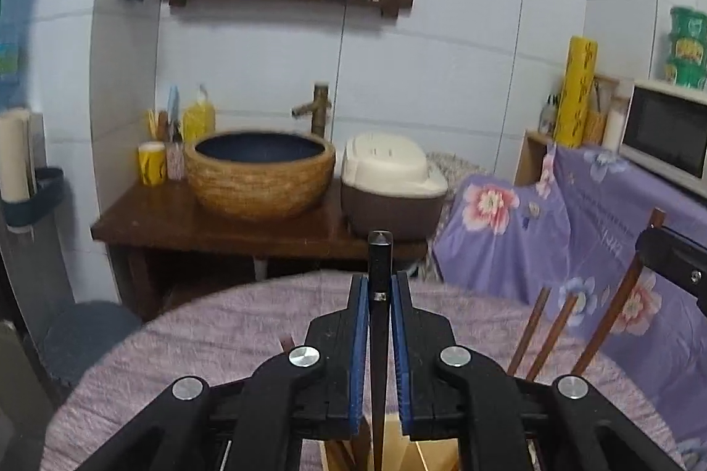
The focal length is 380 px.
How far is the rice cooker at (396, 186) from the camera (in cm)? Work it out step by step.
True size ~ 22.1 cm
Edge pixels: (341, 181), (446, 192)
Size in pixels = sqrt((446 - 341)**2 + (192 - 181)**2) = 106 px
Distance = focal length * true size / size in pixels = 380 * 22.1 / 106 = 79.2 cm
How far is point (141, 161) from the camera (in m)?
0.919
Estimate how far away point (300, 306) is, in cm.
56.9
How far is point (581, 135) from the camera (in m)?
1.100
